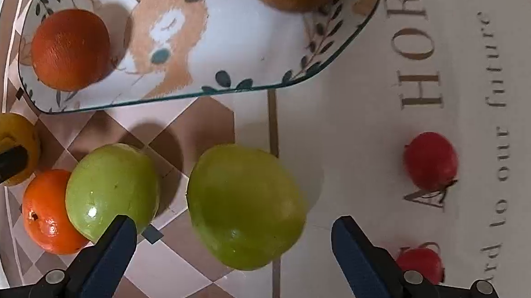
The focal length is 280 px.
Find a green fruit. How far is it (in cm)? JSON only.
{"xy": [246, 204], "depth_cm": 11.0}
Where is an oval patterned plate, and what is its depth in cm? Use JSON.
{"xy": [201, 39], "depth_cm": 15.8}
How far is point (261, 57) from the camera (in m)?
0.143
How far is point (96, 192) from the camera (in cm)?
13.0
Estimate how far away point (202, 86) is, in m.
0.139
